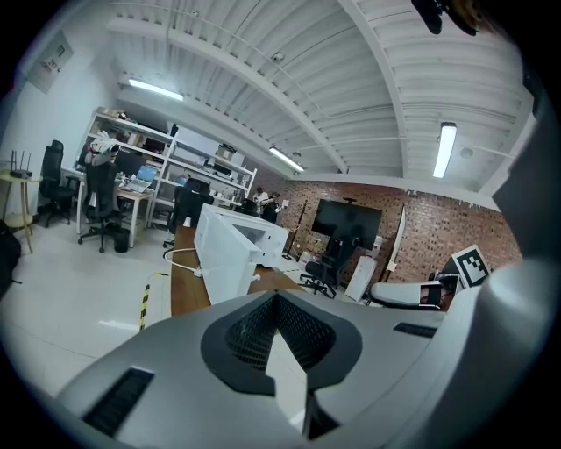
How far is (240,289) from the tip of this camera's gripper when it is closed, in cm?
18.8

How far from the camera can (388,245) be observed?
7.226 feet

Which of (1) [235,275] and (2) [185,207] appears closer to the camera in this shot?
(1) [235,275]

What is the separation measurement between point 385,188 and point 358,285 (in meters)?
2.175

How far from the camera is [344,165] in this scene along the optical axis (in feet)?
10.263

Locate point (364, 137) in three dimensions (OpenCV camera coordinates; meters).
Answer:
(1.617, -1.555, 1.955)

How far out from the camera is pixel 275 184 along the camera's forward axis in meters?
5.500

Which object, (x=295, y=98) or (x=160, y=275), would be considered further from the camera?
(x=295, y=98)

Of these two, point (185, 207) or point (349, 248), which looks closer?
point (185, 207)

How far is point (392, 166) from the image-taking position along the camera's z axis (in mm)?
2312

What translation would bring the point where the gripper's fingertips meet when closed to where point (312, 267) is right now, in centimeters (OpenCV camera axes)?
(54.6, 69.3, 186.4)

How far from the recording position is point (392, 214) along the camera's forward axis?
7.425 feet

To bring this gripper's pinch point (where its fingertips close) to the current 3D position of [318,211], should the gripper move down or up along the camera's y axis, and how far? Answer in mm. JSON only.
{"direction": "up", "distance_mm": 240}

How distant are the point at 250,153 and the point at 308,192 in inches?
84.46

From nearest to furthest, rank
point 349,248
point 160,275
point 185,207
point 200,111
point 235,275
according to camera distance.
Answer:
point 235,275
point 160,275
point 185,207
point 349,248
point 200,111

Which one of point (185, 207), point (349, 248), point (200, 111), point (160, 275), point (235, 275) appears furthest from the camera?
point (200, 111)

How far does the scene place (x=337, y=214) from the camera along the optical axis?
2417mm

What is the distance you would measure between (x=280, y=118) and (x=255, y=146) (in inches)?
58.10

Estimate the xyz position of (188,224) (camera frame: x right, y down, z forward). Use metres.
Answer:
(-1.193, 0.046, 1.571)

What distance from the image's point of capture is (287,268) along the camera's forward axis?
2.800 metres

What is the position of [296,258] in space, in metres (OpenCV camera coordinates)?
(0.560, 1.091, 3.711)

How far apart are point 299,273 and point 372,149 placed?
3.033 metres

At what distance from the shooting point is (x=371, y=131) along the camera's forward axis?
5.715 ft

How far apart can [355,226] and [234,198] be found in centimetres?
274.6

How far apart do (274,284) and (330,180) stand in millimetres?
3676

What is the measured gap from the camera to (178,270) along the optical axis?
430 millimetres

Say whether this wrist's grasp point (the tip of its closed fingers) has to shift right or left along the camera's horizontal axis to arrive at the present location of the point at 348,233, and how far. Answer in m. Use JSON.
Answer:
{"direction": "right", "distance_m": 1.283}
